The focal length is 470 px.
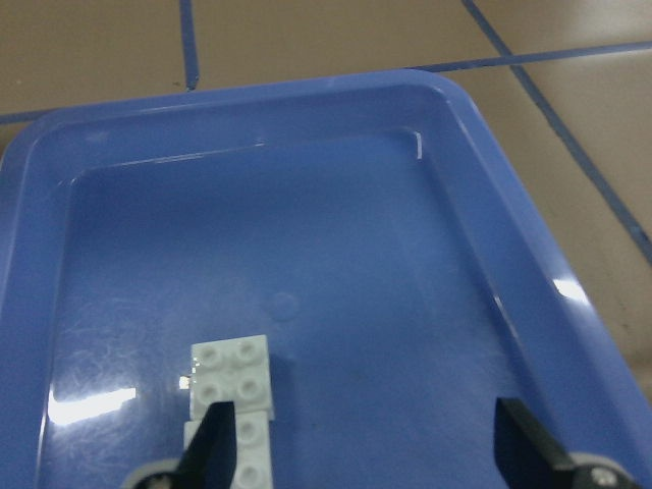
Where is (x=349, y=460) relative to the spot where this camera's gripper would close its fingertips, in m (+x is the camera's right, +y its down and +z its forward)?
(-0.003, 0.034, 0.040)

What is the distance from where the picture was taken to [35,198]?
0.816 feet

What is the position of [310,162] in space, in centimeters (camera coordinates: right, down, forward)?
(-1.1, -5.2, 29.8)

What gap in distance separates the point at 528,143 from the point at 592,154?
4.1cm

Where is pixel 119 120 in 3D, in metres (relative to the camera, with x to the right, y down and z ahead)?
(-0.121, -0.072, 0.276)

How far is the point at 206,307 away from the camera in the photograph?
0.239m

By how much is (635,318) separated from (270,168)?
0.218m

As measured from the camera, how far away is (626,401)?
0.186 meters

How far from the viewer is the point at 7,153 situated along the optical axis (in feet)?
0.830

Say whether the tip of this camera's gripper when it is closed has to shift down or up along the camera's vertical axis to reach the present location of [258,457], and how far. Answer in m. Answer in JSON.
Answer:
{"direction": "down", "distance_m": 0.024}

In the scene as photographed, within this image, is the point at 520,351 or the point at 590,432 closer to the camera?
the point at 590,432

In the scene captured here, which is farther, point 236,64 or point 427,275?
point 236,64

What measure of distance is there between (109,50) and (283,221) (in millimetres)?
218

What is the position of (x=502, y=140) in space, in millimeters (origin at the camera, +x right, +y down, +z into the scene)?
(117, -70, 317)

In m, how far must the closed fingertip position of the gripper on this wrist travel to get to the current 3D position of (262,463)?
0.050

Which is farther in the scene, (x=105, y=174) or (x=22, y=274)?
(x=105, y=174)

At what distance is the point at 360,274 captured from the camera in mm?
252

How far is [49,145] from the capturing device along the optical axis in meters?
0.267

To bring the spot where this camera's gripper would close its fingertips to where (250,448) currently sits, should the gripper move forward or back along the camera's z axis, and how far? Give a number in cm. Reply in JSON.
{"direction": "forward", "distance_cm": 2.3}

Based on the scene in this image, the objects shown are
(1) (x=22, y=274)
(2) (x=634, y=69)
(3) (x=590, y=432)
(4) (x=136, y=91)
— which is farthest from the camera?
(2) (x=634, y=69)

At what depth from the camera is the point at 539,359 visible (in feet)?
0.727

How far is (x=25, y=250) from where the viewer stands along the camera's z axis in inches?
9.04

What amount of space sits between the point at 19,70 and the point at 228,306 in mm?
260

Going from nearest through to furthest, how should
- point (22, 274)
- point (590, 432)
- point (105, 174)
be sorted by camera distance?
point (590, 432)
point (22, 274)
point (105, 174)

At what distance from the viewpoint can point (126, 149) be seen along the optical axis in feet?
0.944

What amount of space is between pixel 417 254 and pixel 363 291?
0.128 feet

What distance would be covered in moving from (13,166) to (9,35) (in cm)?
19.7
